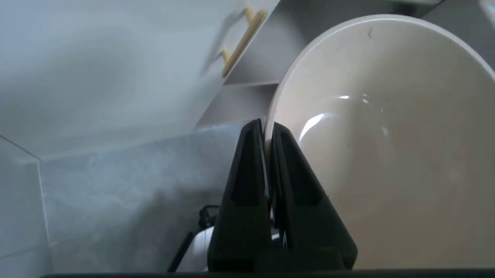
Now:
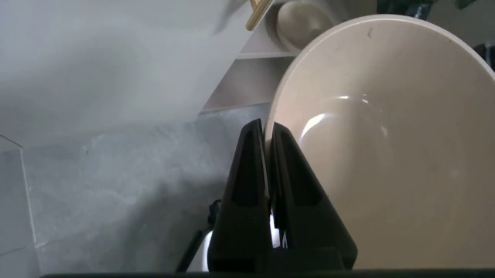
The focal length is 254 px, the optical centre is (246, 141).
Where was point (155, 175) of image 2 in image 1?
[153, 184]
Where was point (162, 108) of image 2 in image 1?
[160, 128]
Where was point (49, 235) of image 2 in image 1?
[61, 236]
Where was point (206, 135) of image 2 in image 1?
[199, 148]
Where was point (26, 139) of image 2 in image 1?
[46, 155]
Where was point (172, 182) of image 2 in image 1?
[168, 190]
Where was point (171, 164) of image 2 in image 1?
[168, 174]
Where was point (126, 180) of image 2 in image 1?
[128, 188]
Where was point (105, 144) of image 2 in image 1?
[110, 156]
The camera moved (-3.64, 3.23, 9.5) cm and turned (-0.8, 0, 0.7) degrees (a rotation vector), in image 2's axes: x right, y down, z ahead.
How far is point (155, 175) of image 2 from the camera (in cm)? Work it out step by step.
Match in image 1: (153, 184)
Lens distortion: small
Without the rotation = (153, 184) rotated by (0.8, 0, -0.7) degrees = (154, 181)
Parallax in y = 181 − 175 = 6 px, too small to triangulate
Estimated depth ≈ 73.5 cm
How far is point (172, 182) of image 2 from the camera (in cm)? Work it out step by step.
Match in image 1: (168, 190)
Lens distortion: small
Without the rotation = (168, 190) rotated by (0.8, 0, -0.7) degrees = (169, 187)
Parallax in y = 187 − 182 = 5 px, too small to triangulate
Estimated depth ≈ 75.1 cm
